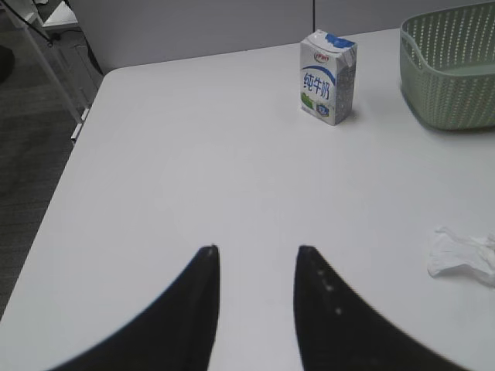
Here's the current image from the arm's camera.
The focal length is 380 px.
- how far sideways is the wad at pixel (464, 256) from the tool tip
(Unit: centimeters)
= 20.0 to the right
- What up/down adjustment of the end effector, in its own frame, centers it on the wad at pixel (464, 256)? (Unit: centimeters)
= 13.0 down
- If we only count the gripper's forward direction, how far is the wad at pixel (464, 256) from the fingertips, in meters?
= 0.208
